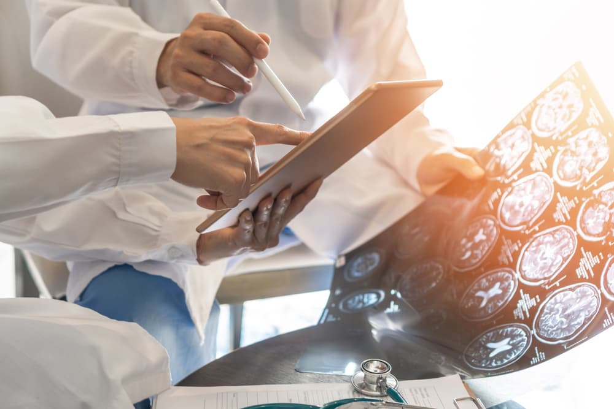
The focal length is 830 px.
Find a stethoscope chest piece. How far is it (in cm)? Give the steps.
Location: (374, 378)
Edge pixels: (352, 381), (393, 376)
Apparent span = √((393 − 352)² + (381 − 376)²) = 41 px
Real span ≈ 4.1 cm
Depth = focal length × real span / apparent span = 830 × 4.1 / 41 = 83.0 cm
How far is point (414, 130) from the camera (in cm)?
118.3
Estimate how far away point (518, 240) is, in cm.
95.4
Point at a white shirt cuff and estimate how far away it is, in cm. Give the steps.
Location: (146, 147)
Edge pixels: (145, 112), (147, 183)
Apparent span = √((147 − 145)² + (183 − 112)²) = 71 px
Real span ≈ 6.6 cm
Depth = focal length × real span / apparent span = 830 × 6.6 / 71 = 77.2 cm
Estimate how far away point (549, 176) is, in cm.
96.2
